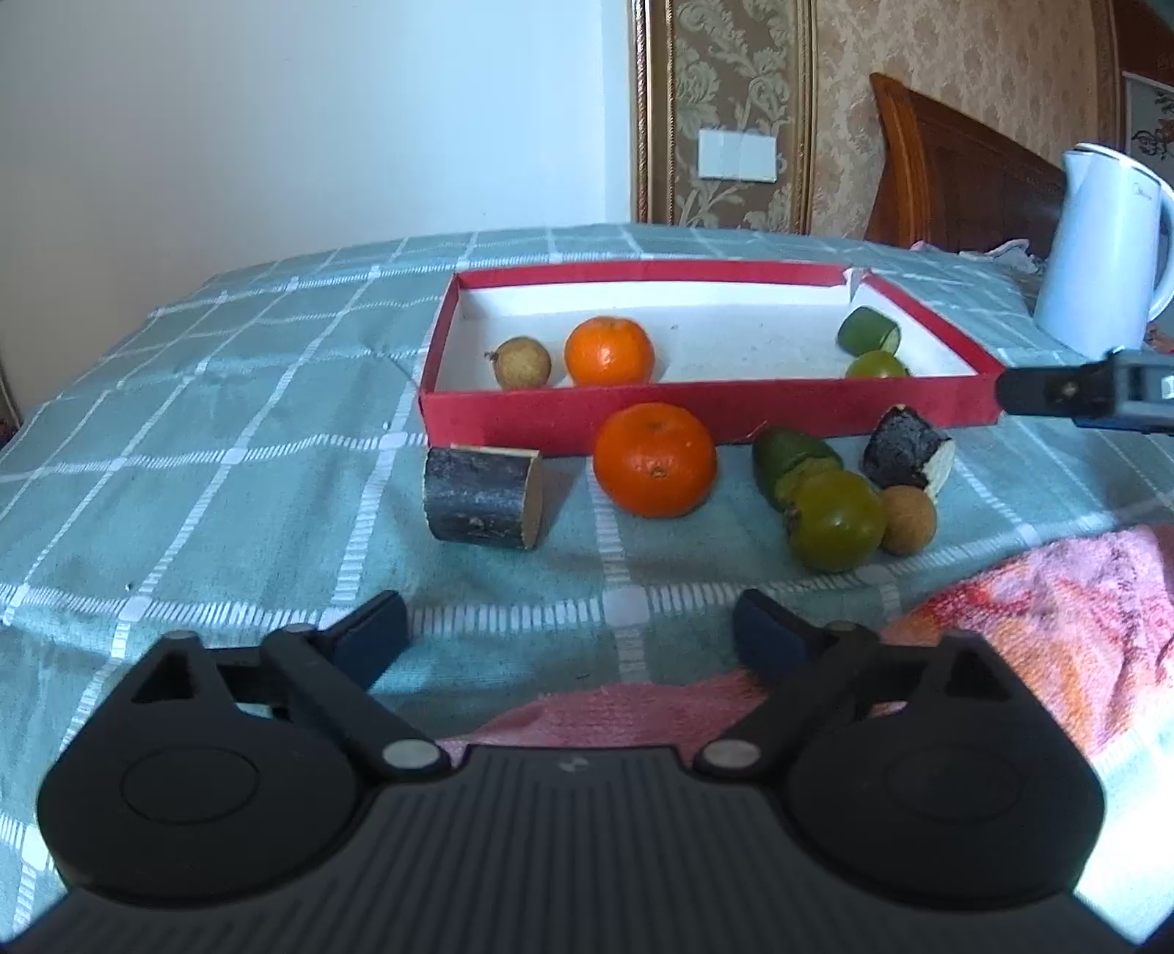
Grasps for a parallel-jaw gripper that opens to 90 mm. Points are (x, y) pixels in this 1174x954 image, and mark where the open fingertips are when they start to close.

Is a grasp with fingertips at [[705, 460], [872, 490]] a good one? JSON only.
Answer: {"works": false, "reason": "blocked"}

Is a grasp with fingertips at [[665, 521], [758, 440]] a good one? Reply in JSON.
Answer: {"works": false, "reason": "slips"}

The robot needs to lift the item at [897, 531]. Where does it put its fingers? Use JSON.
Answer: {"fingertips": [[744, 520], [951, 535]]}

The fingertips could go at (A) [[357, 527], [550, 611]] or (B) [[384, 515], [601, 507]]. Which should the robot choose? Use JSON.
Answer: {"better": "B", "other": "slips"}

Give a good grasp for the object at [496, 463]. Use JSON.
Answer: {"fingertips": [[405, 488], [588, 561]]}

